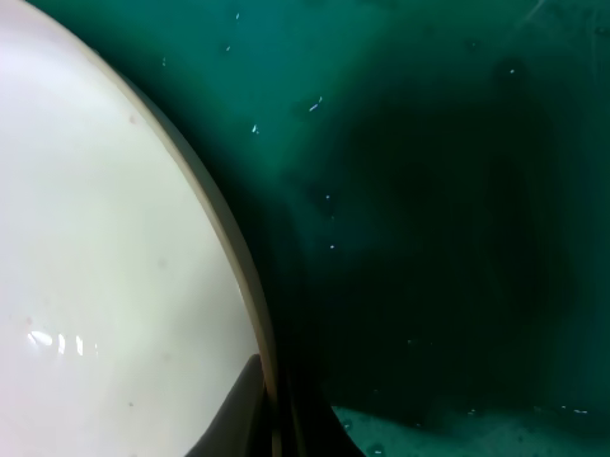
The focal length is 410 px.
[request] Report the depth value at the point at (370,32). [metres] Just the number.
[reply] 0.077
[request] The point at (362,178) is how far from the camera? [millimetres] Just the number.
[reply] 84
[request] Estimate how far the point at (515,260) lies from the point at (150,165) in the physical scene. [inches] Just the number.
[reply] 3.1
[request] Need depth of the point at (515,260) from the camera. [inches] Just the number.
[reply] 3.1
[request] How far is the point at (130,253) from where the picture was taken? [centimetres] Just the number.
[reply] 10.2
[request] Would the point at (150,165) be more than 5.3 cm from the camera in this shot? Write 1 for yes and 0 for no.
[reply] 1
